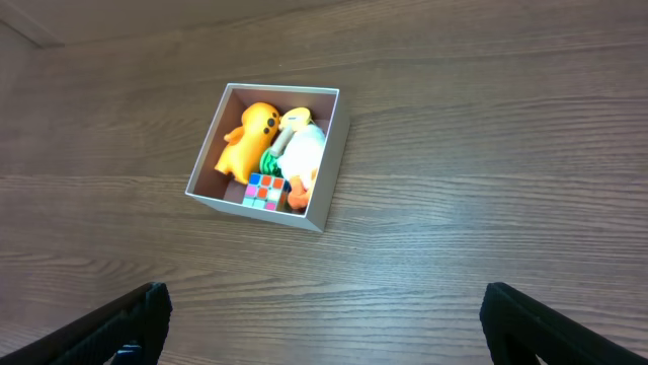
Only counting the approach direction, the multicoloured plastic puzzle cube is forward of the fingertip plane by 356 mm.
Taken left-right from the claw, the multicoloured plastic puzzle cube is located 81 mm left.
